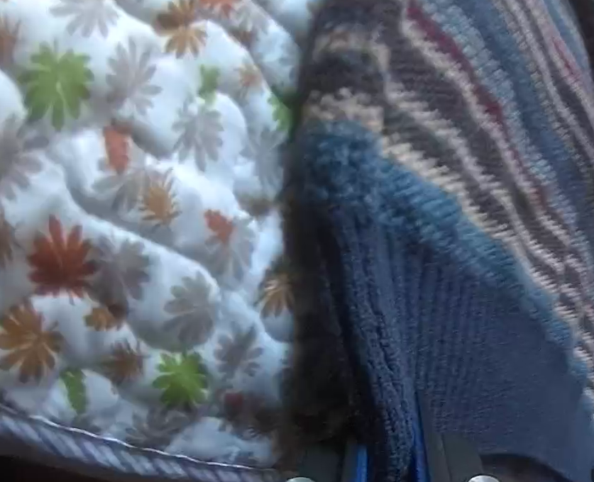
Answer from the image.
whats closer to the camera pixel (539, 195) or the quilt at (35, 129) the quilt at (35, 129)
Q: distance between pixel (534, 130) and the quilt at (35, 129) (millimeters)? 214mm
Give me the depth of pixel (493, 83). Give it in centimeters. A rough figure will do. 16cm
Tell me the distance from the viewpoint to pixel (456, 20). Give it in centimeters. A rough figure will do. 14cm
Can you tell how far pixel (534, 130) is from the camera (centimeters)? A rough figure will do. 19cm
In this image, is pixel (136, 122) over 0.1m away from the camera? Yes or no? no
